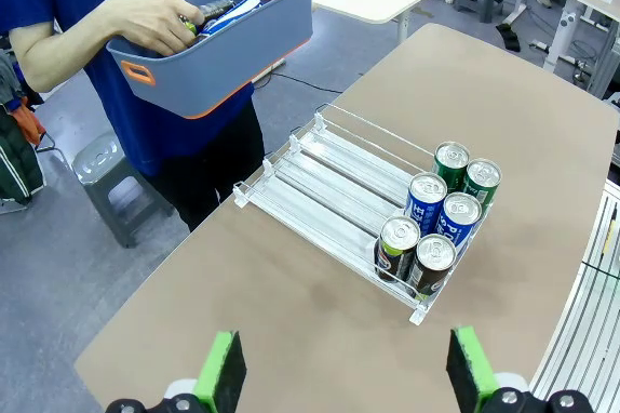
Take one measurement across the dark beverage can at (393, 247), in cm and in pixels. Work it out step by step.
Actual size ≈ 4.9 cm
Opposite edges: (377, 242), (413, 254)
Apparent size = √((413 − 377)² + (254 − 242)²) = 38 px
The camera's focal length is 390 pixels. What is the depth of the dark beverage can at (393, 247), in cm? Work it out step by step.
Depth = focal length × actual size ÷ apparent size = 390 × 4.9 ÷ 38 = 50.3 cm
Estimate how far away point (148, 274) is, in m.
1.573
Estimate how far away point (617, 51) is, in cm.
128.4
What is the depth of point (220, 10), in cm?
50.8
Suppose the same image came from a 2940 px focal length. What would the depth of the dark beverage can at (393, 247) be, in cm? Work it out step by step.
Depth = focal length × actual size ÷ apparent size = 2940 × 4.9 ÷ 38 = 379.1 cm
